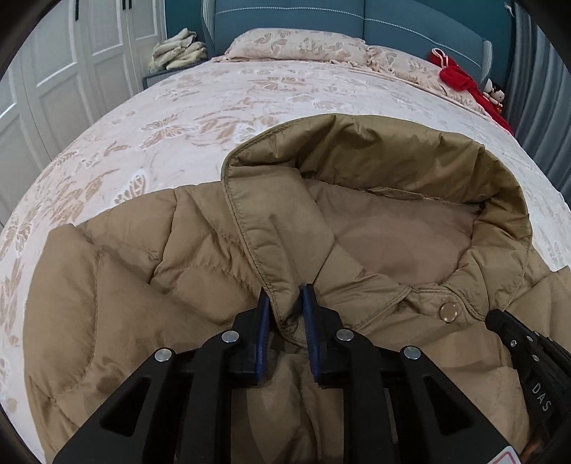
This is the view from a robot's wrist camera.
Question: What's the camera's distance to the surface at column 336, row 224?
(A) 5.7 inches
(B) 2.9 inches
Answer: A

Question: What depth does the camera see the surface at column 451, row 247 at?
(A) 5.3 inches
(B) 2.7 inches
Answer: A

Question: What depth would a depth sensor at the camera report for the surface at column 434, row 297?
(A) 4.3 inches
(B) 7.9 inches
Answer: A

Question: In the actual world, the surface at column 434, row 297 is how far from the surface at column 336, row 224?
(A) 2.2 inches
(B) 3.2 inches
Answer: B

